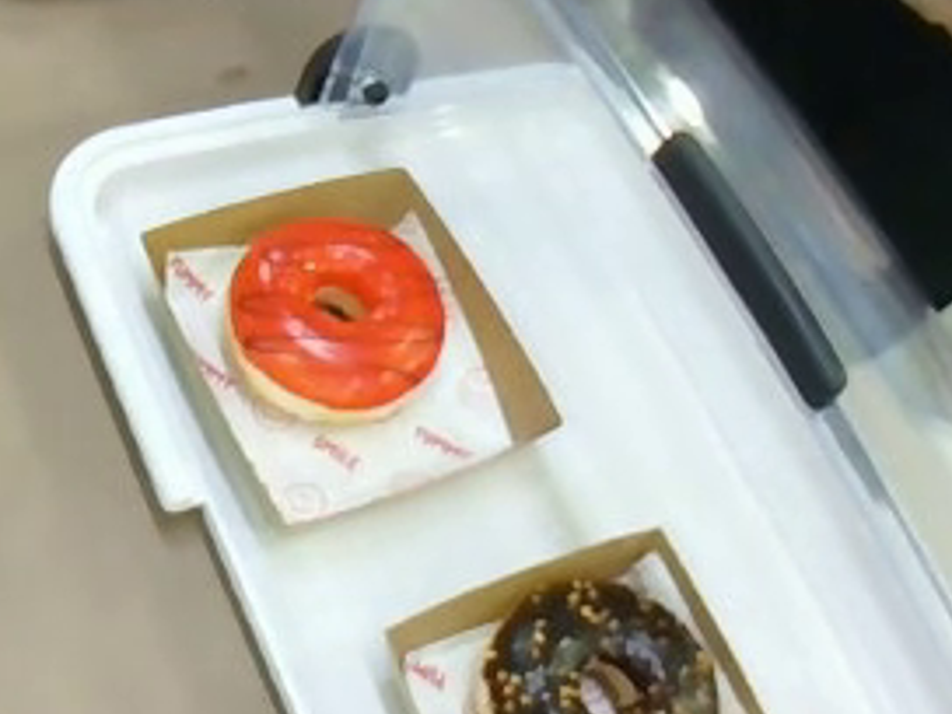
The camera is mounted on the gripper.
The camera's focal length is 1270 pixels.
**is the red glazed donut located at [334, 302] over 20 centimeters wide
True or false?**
False

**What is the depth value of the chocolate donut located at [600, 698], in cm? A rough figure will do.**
45

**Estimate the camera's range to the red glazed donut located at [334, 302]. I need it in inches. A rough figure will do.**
20

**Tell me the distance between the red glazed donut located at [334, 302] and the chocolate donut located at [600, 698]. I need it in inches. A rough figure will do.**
7

